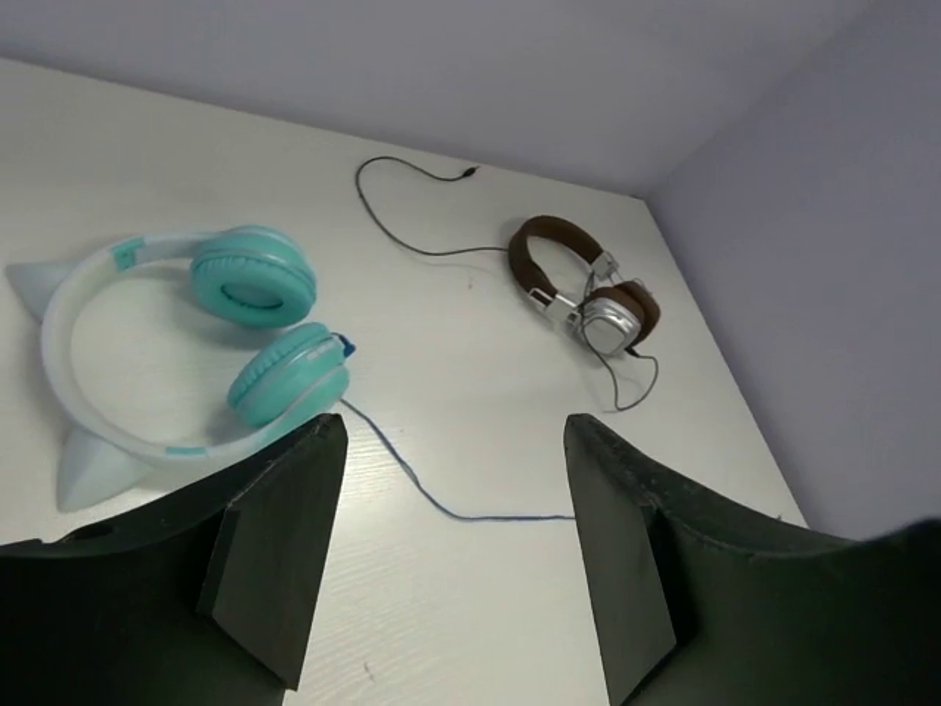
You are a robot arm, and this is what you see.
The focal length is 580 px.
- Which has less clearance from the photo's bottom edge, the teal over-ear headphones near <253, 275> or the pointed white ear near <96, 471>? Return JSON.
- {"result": "the pointed white ear"}
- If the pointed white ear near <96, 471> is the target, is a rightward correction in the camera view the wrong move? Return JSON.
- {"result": "yes"}
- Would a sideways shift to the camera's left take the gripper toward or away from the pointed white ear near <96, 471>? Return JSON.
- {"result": "toward"}
